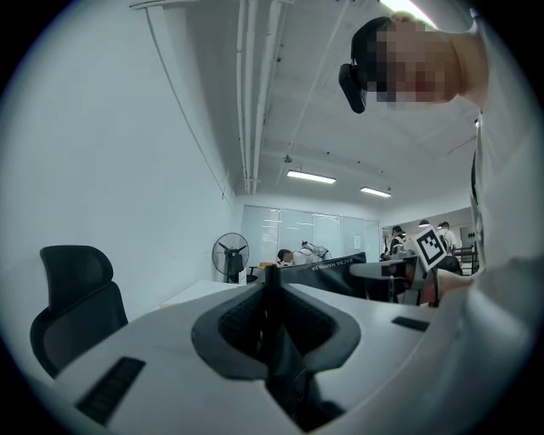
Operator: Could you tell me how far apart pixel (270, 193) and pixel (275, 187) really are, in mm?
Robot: 279 mm
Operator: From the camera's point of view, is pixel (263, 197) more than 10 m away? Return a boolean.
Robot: False
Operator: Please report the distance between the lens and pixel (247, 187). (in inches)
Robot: Approximately 141.1 in.
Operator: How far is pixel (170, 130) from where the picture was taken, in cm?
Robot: Maybe 68.7 cm.
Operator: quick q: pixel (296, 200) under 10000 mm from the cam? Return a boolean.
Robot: True
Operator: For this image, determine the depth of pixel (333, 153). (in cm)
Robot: It's about 331.8 cm away.
